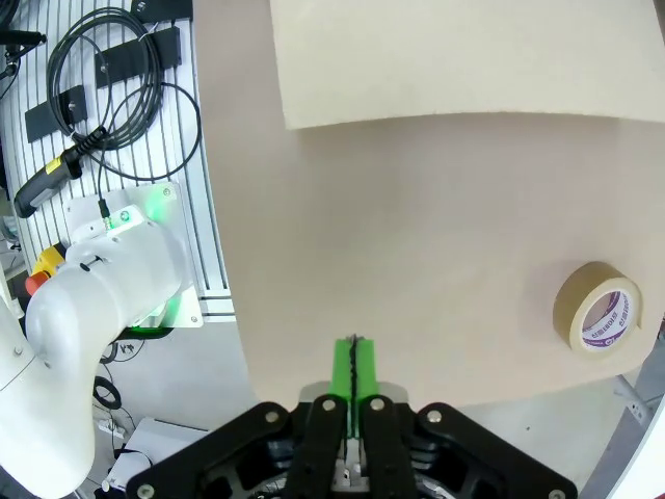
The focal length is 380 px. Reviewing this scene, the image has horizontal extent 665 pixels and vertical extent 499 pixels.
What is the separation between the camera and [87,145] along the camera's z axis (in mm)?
464

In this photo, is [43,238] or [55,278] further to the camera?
[43,238]

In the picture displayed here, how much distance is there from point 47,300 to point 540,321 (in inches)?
22.30

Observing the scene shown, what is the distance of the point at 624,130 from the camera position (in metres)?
0.311

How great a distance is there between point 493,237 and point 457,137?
0.111 m

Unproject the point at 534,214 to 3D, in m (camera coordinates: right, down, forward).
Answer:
(0.216, -0.048, 0.355)

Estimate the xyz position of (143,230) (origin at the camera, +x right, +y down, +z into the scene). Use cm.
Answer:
(-27.4, -4.2, 49.0)

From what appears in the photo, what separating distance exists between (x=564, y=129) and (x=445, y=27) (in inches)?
7.91

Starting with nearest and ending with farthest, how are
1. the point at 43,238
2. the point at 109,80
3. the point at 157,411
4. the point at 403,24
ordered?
the point at 403,24 < the point at 109,80 < the point at 43,238 < the point at 157,411

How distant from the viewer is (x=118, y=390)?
5.161 feet

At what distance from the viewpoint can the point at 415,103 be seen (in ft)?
0.752

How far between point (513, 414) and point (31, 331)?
1892 millimetres

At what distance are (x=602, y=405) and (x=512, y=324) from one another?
184.2 centimetres

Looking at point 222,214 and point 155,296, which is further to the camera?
point 155,296

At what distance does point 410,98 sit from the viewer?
229 mm

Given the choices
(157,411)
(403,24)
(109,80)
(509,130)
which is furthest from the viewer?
(157,411)

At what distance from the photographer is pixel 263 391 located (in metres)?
0.451

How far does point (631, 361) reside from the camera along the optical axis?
16.28 inches

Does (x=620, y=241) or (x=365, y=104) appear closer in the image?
(x=365, y=104)

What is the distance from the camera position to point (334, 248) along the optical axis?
380 mm

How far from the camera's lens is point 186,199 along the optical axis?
20.62 inches

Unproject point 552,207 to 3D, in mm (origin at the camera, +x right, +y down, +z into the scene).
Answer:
(237, -56, 350)

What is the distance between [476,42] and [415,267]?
233 mm
